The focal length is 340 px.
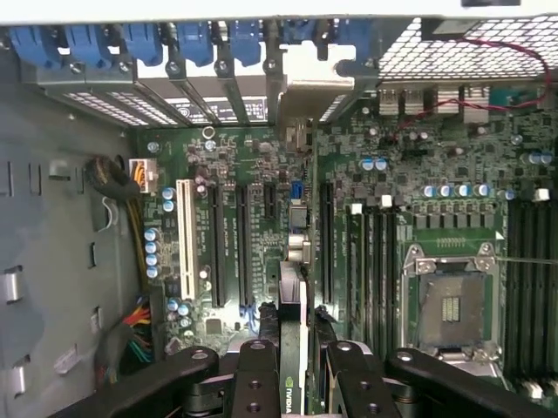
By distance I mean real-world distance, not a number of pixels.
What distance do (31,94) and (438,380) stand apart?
0.616ft

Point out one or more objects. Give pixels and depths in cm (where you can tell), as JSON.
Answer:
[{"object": "gpu", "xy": [292, 252]}, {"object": "empty processor socket", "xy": [448, 300], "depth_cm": 26.2}]

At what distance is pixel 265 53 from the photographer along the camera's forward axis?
0.142m

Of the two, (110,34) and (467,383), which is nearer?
(467,383)

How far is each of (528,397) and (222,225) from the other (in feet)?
0.862

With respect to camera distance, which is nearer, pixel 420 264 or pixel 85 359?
pixel 85 359

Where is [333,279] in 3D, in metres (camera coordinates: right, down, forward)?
(0.041, 0.050, 0.258)

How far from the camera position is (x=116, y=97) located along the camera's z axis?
165mm

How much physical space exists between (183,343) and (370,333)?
0.470ft

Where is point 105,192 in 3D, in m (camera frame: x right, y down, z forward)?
(-0.097, -0.011, 0.191)

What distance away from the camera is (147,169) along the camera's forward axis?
23.2 centimetres

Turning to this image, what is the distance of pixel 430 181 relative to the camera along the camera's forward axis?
0.256m

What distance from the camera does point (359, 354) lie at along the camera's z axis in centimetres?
10.2

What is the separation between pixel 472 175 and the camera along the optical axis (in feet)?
0.841

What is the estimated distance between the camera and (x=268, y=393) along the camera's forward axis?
0.081 metres

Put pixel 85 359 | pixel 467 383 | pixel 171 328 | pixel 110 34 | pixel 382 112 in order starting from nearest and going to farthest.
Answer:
pixel 467 383 → pixel 110 34 → pixel 85 359 → pixel 382 112 → pixel 171 328

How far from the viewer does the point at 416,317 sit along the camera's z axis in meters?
0.261

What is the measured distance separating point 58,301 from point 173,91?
0.116 m
